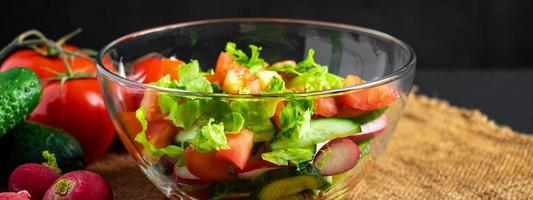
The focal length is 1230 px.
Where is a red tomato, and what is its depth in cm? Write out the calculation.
Position in the image: (77, 114)
Opposite edges: (47, 84), (109, 144)
Size in the image = sqrt((109 - 47)^2 + (144 - 84)^2) = 86 px
True size: about 6.0 cm
Depth = focal length * true size / size in the image = 1230 * 6.0 / 86 = 85.8 cm
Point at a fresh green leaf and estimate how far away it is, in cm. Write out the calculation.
Position in the image: (288, 156)
Opposite edges: (261, 157), (312, 154)
Size in the image = sqrt((312 - 261)^2 + (157 - 154)^2) = 51 px
True size: about 2.8 cm
Depth = focal length * true size / size in the image = 1230 * 2.8 / 51 = 67.5 cm
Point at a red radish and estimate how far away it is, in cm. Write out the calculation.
Position in the image: (337, 157)
Opposite edges: (315, 166), (356, 147)
Size in the image = sqrt((356 - 315)^2 + (166 - 147)^2) = 45 px
True size: about 2.5 cm
Depth = focal length * true size / size in the image = 1230 * 2.5 / 45 = 68.3 cm
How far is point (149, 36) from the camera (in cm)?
85.1
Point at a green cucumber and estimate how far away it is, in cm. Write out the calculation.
Position in the image: (320, 133)
Opposite edges: (270, 146), (358, 123)
Size in the image = sqrt((358 - 270)^2 + (146 - 123)^2) = 91 px
True size: about 5.1 cm
Depth = focal length * true size / size in the image = 1230 * 5.1 / 91 = 68.9 cm
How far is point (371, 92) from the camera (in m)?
0.701
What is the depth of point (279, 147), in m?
0.681
